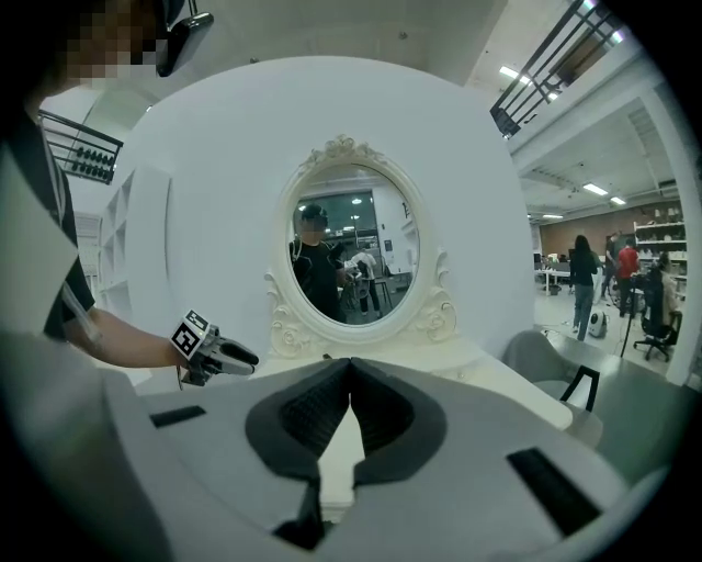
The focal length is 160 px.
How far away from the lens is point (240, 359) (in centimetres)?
33.8

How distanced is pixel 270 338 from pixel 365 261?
0.454 m

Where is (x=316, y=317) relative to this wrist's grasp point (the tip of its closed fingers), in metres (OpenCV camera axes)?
(-0.108, 0.078, 0.427)

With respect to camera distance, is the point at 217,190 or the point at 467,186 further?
the point at 217,190

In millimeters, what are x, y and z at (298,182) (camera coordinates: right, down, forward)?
(-178, -324, 506)

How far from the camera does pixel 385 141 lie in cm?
49.9

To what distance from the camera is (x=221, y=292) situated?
611mm

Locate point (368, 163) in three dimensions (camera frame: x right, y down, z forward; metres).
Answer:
(0.058, -0.399, 0.507)

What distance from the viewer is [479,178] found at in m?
0.505

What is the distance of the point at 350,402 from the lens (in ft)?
0.320

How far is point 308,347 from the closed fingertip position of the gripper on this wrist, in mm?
496

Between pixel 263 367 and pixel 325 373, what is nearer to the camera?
pixel 325 373

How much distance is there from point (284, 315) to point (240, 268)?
0.899 feet

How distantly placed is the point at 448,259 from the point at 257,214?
71.4 cm

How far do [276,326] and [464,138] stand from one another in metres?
1.070

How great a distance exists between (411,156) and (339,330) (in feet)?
2.183

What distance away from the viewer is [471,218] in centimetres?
51.3

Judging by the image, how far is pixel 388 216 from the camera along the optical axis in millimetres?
548

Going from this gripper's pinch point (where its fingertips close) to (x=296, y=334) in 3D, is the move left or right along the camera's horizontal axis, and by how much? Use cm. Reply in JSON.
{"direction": "left", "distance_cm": 17.9}

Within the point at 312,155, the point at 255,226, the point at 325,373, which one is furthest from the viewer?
the point at 255,226

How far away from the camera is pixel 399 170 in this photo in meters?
0.495

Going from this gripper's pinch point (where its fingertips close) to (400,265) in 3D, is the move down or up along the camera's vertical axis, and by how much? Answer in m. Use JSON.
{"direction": "up", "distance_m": 0.098}

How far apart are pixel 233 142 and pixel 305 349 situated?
988 millimetres

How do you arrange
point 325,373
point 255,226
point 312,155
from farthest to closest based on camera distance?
point 255,226, point 312,155, point 325,373

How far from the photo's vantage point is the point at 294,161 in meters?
0.536

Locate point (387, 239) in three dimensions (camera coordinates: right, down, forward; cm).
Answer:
(12.5, -13.1, 55.5)

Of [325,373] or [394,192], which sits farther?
[394,192]
